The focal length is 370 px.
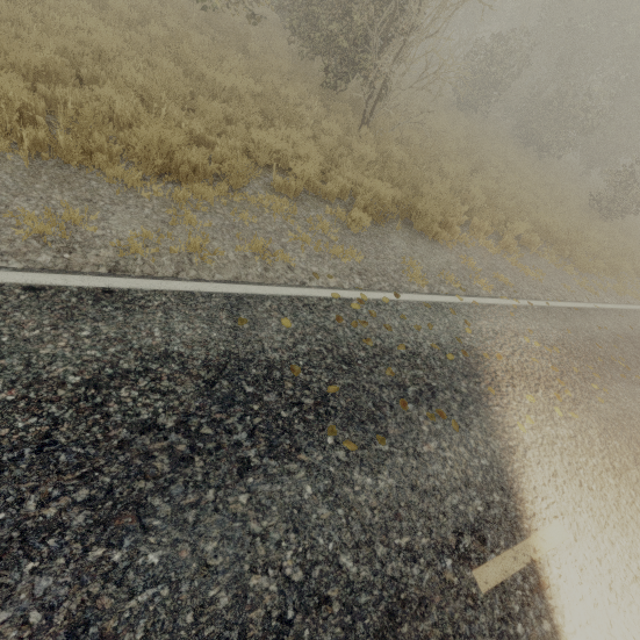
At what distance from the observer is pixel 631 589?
144 inches

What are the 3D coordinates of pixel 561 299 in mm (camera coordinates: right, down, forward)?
(6195, -526, 9160)

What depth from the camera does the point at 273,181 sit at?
702cm

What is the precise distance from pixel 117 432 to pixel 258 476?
1.12 meters

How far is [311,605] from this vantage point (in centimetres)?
255

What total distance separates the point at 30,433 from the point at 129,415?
1.97ft

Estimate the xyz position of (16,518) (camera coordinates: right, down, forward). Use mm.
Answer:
(-1818, 1202, 2327)

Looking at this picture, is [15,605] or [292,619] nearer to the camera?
[15,605]

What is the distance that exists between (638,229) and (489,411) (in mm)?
24137

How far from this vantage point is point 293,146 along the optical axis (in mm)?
8699

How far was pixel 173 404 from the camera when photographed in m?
3.21

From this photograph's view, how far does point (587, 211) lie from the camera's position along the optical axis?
1890 centimetres

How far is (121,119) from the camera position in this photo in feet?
19.8

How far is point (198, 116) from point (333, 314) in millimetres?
5620

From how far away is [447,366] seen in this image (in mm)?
5067

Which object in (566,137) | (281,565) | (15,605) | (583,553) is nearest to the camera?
(15,605)

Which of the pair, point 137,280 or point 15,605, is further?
point 137,280

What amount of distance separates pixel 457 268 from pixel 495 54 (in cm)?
2126

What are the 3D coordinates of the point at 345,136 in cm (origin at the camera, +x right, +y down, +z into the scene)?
(76, -512, 1048)

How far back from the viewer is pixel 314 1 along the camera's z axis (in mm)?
11773

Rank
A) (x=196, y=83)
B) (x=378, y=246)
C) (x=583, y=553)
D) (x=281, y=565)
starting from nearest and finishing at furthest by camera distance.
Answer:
(x=281, y=565) < (x=583, y=553) < (x=378, y=246) < (x=196, y=83)

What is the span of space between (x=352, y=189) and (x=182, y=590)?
807 cm

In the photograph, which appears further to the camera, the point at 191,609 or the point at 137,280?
the point at 137,280
